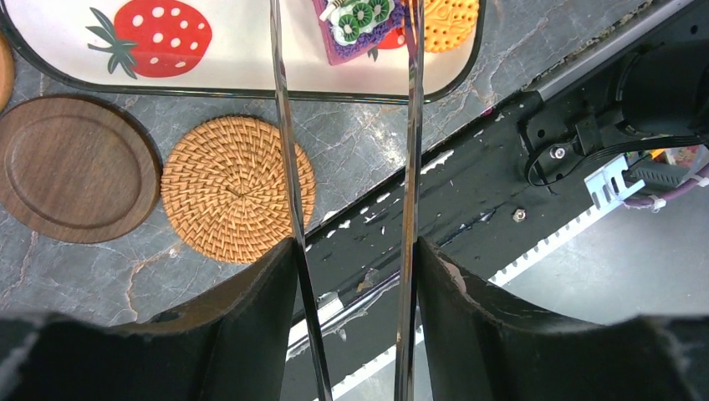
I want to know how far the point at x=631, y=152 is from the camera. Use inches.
Estimated at 11.8 in.
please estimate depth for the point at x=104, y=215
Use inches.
Its depth is about 8.8 in.
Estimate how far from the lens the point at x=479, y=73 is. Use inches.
Close to 10.0 in.
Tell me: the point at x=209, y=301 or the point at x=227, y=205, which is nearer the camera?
The point at x=209, y=301 is the nearer one.
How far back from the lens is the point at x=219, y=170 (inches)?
9.0 in.
